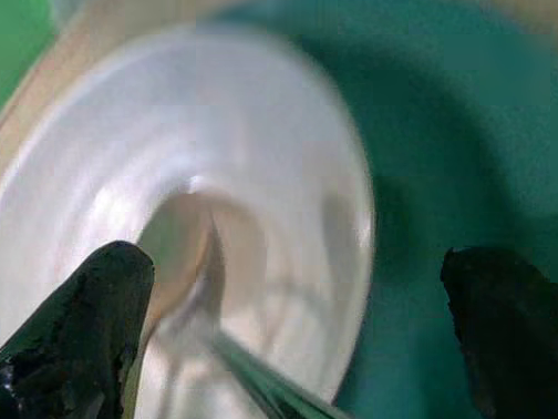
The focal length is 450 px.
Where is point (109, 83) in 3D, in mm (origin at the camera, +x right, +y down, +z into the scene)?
(-61, -45, 162)

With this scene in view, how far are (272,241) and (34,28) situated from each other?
27.2cm

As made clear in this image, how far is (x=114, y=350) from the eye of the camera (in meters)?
0.077

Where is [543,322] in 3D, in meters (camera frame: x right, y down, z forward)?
(0.040, 0.017, 0.068)

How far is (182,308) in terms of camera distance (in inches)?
6.56

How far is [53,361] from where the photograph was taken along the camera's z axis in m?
0.061

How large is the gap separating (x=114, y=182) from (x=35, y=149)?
1.25 inches

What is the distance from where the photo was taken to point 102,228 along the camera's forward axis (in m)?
0.190

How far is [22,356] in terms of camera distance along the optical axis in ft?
0.196

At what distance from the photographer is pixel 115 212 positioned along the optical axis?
18.9 centimetres

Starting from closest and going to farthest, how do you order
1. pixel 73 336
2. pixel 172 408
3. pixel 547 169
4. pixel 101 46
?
pixel 73 336
pixel 547 169
pixel 172 408
pixel 101 46

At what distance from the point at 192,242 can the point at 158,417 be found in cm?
6.5

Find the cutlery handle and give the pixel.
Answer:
[277, 396]

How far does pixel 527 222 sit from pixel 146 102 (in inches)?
5.17

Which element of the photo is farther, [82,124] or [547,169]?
[82,124]

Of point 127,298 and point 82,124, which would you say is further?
point 82,124

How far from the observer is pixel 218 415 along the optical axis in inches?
5.89

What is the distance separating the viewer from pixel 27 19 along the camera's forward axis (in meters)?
0.313
